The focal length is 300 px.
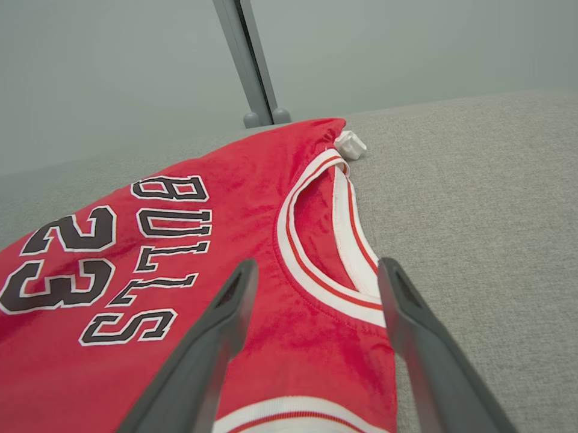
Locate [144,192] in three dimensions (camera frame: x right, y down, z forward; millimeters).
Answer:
(-122, -20, 262)

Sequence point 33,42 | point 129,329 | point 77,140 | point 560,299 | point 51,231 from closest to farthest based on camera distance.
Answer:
point 560,299 → point 129,329 → point 51,231 → point 33,42 → point 77,140

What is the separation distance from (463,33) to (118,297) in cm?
71.1

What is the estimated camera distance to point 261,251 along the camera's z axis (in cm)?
22.5

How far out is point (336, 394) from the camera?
13.9cm

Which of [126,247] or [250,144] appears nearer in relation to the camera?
[126,247]

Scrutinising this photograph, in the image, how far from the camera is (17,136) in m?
0.82

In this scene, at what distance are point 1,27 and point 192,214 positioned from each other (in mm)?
739

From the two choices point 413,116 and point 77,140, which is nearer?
point 413,116

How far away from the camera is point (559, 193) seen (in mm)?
213

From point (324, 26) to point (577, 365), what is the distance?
2.102 feet

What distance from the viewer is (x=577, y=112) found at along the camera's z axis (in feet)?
0.94

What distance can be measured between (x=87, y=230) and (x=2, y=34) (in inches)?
28.03

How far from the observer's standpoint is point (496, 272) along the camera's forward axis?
180 mm

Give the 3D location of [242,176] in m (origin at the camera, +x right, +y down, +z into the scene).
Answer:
(-0.042, -0.036, 0.274)

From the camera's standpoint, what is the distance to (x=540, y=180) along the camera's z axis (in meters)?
0.23

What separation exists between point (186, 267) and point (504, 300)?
8.68 inches

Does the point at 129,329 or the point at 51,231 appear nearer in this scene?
the point at 129,329

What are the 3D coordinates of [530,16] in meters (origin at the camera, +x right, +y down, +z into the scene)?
(0.452, -0.378, 0.529)

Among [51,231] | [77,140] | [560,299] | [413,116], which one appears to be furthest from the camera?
[77,140]

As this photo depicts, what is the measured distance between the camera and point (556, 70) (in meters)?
0.58

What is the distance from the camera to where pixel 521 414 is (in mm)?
128

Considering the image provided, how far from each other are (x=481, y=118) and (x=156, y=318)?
365mm
